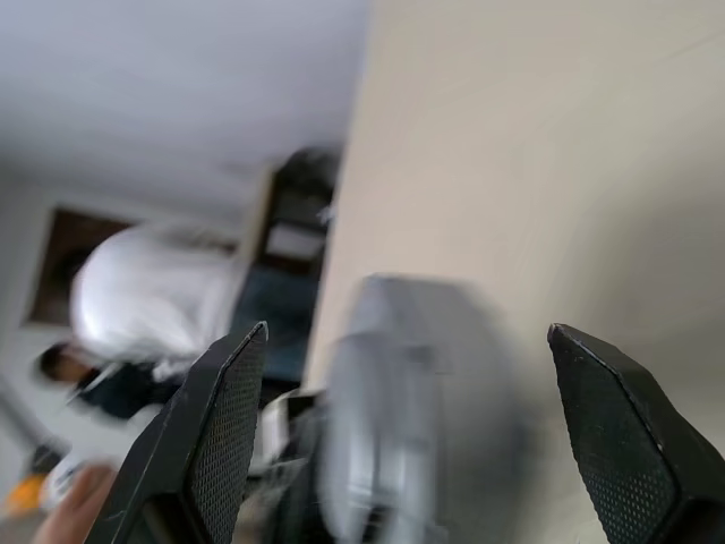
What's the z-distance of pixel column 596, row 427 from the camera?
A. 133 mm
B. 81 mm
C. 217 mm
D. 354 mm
B
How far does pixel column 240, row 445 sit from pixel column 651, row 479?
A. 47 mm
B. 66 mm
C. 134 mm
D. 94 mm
B
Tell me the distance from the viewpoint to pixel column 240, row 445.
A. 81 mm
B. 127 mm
A
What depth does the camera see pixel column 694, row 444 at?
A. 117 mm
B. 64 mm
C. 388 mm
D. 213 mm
B
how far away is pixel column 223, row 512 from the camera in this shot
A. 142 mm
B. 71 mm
B
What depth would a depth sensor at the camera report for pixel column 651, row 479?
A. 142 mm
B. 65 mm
B
